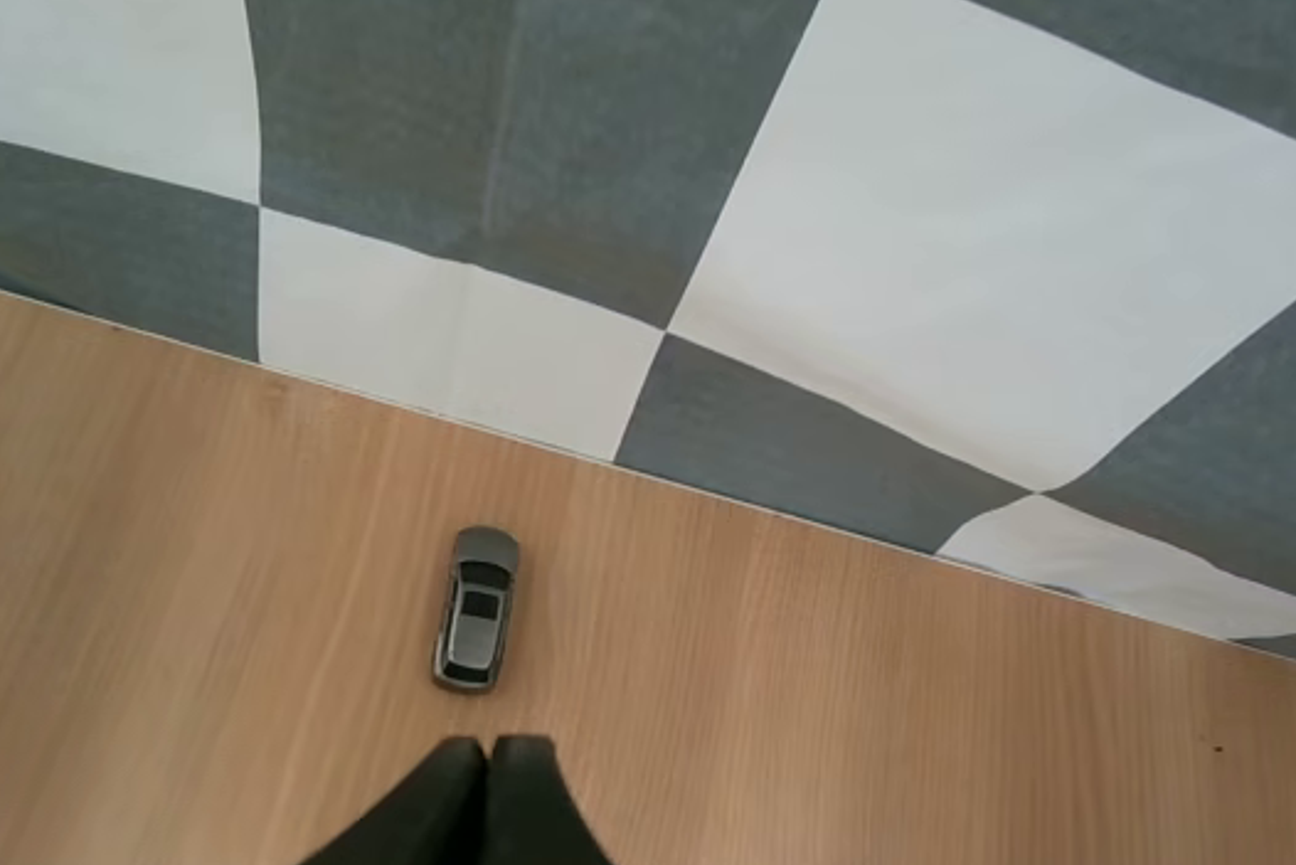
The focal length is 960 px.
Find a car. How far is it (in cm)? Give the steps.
Position in the image: (466, 656)
Edges: (461, 691), (492, 528)
Span in pixels = √((492 − 461)² + (691 − 528)²) = 166 px
True span ≈ 6.6 cm
Distance from the camera = focal length × true span ÷ span in pixels = 960 × 6.6 ÷ 166 = 38.2 cm
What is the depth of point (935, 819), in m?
0.399
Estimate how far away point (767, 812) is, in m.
0.386
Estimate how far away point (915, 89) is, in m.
0.251
